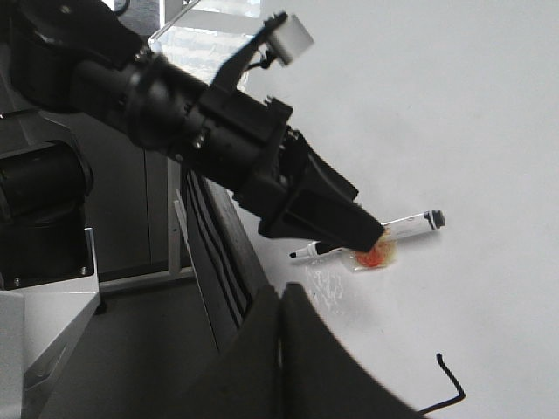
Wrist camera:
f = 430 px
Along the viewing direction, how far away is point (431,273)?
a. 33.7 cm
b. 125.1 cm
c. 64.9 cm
a. 33.7 cm

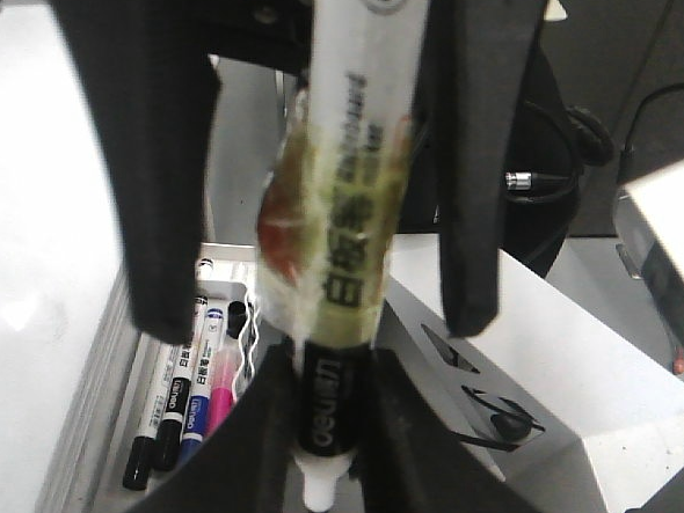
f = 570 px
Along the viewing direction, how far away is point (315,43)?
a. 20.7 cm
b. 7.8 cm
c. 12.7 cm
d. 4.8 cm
b. 7.8 cm

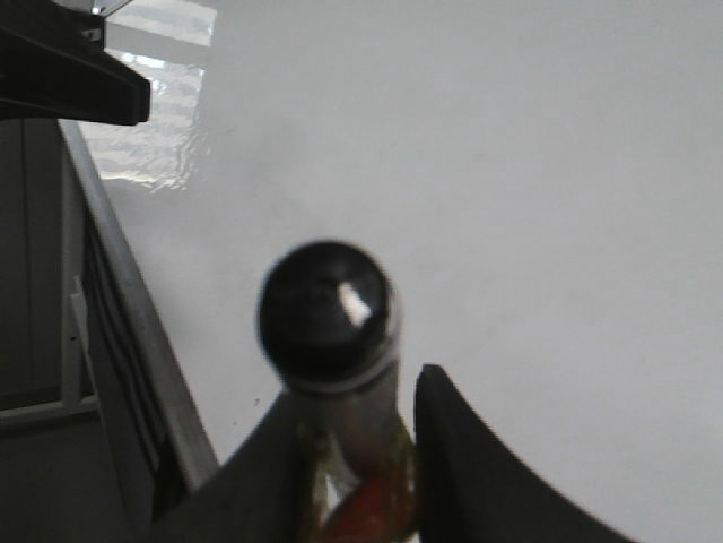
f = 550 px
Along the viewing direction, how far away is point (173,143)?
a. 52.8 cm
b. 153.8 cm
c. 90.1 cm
a. 52.8 cm

